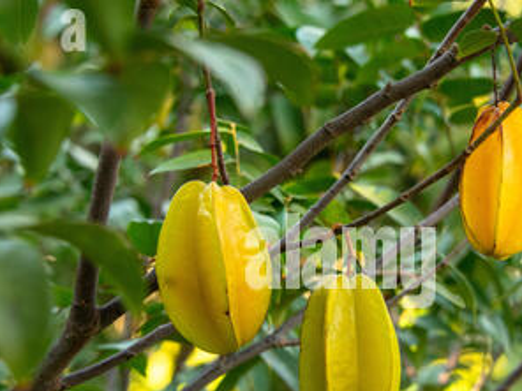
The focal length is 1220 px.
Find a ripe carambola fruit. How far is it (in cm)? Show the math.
Position in the image: (214, 268)
Edge pixels: (201, 182), (224, 353)
Apparent size = √((224 − 201)² + (353 − 182)²) = 173 px
Real size ≈ 9.9 cm
Distance = focal length × real size ÷ apparent size = 1220 × 9.9 ÷ 173 = 69.8 cm
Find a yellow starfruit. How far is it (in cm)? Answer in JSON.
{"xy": [348, 360], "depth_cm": 72.5}
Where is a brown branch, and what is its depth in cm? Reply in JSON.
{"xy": [82, 287], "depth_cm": 70.7}
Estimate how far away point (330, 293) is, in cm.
72.2
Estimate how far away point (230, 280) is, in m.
0.70
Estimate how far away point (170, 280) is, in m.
0.70
